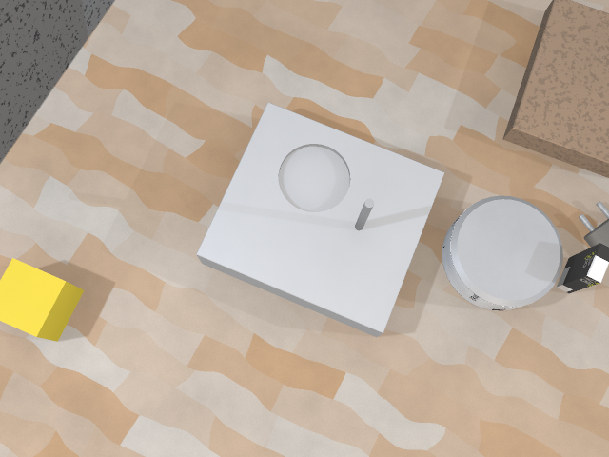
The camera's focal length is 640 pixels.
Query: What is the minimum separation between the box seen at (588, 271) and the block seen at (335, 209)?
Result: about 117 millimeters
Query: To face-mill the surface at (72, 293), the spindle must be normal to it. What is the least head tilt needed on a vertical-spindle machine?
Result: about 90°
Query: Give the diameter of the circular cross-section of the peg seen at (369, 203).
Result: about 6 millimeters
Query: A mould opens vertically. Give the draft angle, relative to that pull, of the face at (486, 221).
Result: about 90°
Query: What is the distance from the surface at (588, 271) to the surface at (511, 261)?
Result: about 52 millimeters
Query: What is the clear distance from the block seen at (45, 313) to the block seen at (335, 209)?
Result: about 92 millimeters
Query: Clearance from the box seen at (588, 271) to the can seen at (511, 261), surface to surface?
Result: about 10 millimeters
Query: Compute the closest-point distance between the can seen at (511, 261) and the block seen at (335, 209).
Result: about 22 millimeters
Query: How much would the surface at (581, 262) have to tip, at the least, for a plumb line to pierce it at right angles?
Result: about 90°
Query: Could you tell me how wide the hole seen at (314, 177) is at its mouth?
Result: about 55 millimeters
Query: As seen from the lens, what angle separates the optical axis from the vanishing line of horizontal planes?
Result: about 76°
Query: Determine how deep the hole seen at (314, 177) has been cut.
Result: about 5 millimeters
